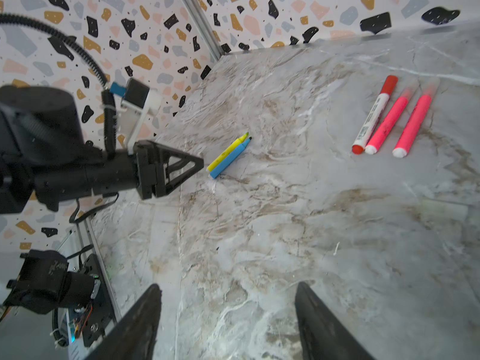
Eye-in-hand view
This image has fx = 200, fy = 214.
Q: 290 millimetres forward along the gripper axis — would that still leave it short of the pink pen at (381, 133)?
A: No.
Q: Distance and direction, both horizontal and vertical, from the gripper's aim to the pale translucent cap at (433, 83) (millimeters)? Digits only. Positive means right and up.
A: (314, 70)
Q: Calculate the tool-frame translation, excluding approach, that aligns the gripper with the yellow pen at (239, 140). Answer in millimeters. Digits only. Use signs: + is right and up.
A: (30, -44)
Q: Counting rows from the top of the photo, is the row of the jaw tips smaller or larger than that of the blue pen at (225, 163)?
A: Larger.
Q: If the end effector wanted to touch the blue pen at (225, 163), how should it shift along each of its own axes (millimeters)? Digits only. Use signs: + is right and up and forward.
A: (-1, -81, 340)
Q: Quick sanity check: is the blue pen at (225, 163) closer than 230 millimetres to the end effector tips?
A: No.
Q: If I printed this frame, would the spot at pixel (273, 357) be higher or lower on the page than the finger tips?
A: Lower.
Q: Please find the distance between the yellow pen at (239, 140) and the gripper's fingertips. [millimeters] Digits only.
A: 375
